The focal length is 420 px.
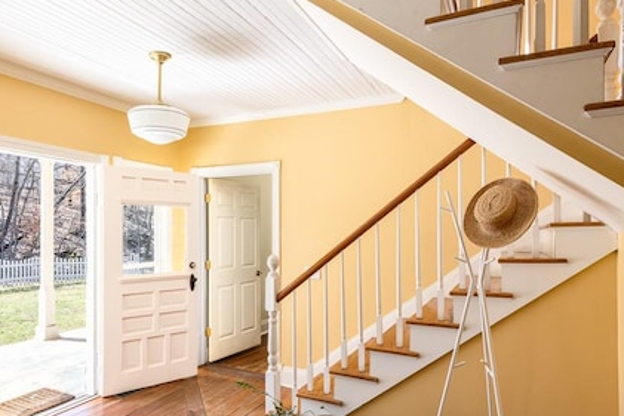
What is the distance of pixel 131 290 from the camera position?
11.7 feet

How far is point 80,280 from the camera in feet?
19.4

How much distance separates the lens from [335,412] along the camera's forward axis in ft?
8.32

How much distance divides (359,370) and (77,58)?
9.40 ft

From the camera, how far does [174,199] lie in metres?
3.92

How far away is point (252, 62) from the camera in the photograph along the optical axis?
306 centimetres

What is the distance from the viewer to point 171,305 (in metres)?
3.84

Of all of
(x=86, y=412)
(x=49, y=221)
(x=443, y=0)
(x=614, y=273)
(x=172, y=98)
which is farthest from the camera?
(x=49, y=221)

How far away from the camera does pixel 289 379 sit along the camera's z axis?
3.82 metres

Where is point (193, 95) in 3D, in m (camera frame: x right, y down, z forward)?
(-1.07, -0.99, 3.71)

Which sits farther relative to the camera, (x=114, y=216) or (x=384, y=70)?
(x=114, y=216)

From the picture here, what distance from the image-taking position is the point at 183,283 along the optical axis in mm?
3956

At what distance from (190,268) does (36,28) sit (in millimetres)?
2371

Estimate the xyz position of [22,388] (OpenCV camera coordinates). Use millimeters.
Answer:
(-2659, 1661, 3536)

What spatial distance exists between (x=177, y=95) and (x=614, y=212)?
3.28 meters

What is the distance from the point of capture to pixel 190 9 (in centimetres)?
236

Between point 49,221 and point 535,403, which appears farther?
point 49,221

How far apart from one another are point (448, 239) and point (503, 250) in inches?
30.9

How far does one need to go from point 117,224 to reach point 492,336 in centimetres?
300

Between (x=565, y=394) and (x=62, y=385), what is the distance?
400cm

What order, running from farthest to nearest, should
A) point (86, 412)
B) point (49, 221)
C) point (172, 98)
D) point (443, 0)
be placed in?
point (49, 221) → point (172, 98) → point (86, 412) → point (443, 0)

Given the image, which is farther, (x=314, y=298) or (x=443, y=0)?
(x=314, y=298)

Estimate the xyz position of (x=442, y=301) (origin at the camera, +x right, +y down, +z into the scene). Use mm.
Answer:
(756, 556, 2460)
